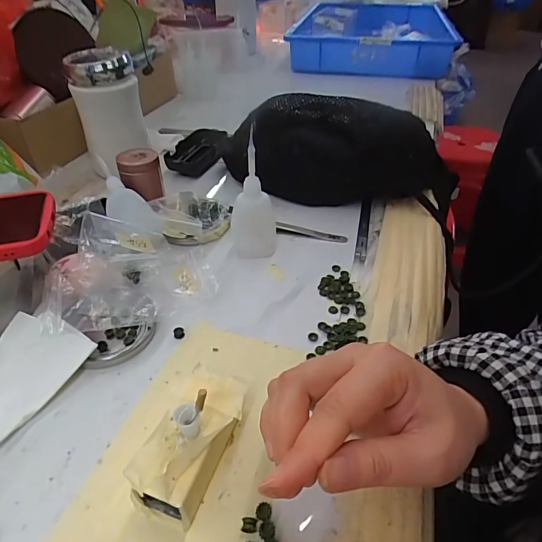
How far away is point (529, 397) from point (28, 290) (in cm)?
37.9

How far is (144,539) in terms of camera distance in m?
0.22

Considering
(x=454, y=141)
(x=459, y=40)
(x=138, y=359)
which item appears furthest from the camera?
(x=454, y=141)

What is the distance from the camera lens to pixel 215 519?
230 mm

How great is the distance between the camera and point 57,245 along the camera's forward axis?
1.313 ft

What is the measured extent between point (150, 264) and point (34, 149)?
0.915 ft

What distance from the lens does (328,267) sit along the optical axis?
1.319 ft

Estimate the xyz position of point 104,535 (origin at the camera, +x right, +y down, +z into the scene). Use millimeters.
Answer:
(-92, 146, 225)

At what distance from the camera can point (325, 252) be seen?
42.3 cm

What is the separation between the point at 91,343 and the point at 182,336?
0.222 feet

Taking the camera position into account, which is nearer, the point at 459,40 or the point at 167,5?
the point at 459,40

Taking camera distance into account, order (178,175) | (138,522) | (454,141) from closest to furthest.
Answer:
1. (138,522)
2. (178,175)
3. (454,141)

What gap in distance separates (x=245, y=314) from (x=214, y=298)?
3.1 centimetres

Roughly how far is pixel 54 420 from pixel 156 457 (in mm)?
100

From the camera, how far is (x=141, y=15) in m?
0.63

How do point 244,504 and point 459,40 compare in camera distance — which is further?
point 459,40

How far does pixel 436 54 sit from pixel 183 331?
81.8cm

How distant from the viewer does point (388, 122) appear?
0.42 metres

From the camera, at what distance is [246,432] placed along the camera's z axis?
0.27 m

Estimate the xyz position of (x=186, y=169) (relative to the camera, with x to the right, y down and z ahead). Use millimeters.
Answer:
(-111, -133, 536)

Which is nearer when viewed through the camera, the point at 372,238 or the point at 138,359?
the point at 138,359

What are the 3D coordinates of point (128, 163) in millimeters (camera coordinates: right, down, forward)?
(-153, -115, 437)

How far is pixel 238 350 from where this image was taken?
320mm
